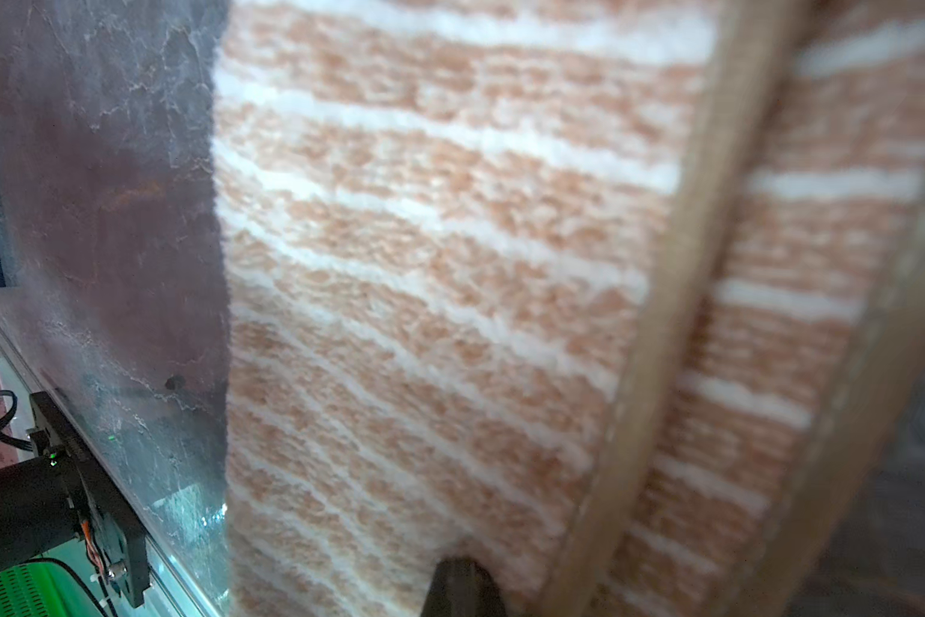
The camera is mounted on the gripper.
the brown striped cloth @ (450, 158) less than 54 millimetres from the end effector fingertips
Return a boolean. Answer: false
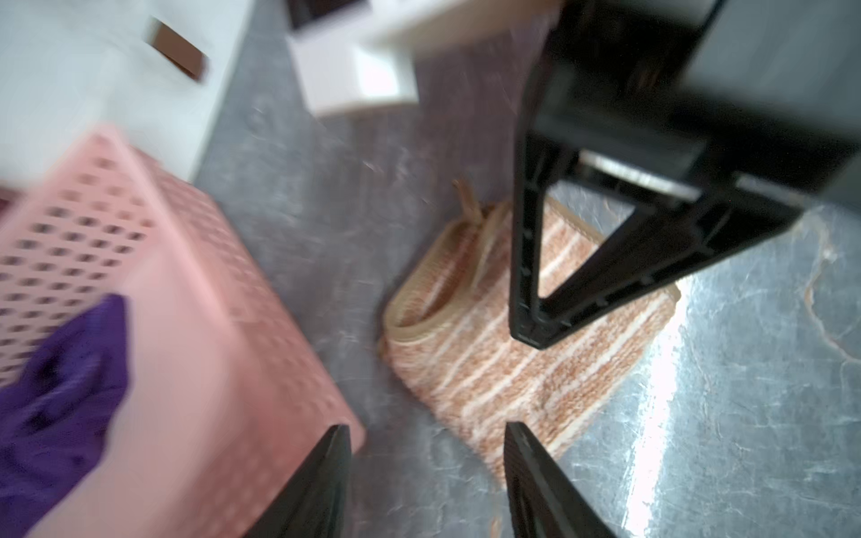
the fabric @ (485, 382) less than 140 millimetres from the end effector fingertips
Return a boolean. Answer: true
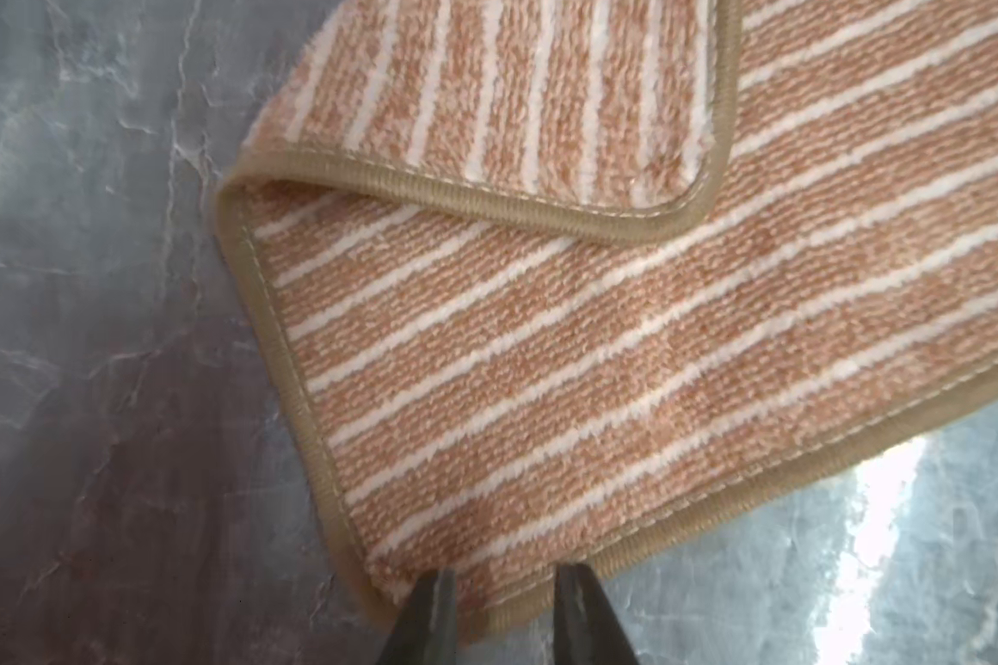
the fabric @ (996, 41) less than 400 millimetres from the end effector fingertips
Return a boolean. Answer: true
